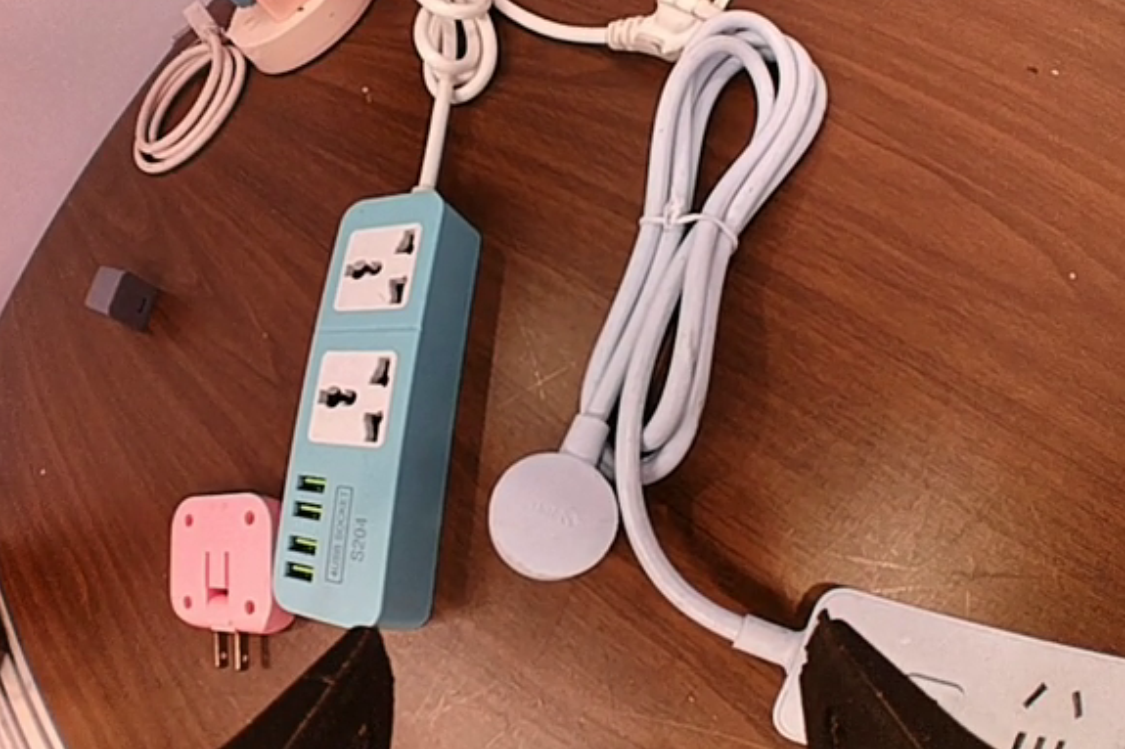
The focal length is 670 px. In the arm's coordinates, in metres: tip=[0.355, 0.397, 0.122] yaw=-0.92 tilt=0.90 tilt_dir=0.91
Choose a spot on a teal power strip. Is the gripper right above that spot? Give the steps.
Teal power strip: pixel (374, 427)
Where the gripper would land: (708, 632)
Error right in the image ≈ -0.103 m
Error up in the image ≈ 0.067 m
Image right, in the arm's axes = (cos(yaw), sin(yaw)) = (cos(-0.92), sin(-0.92)) = (0.606, -0.796)
Image up, in the arm's axes = (-sin(yaw), cos(yaw)) = (0.796, 0.606)
Move = error right × image right + error up × image up = -0.103 × (0.606, -0.796) + 0.067 × (0.796, 0.606) = (-0.009, 0.123) m
New position = tip + move = (0.355, 0.397) + (-0.009, 0.123) = (0.346, 0.520) m
Length of the move = √((-0.009)² + 0.123²) = 0.123 m
Lined up (within 0.02 m)? 0.123 ≥ 0.02, so no
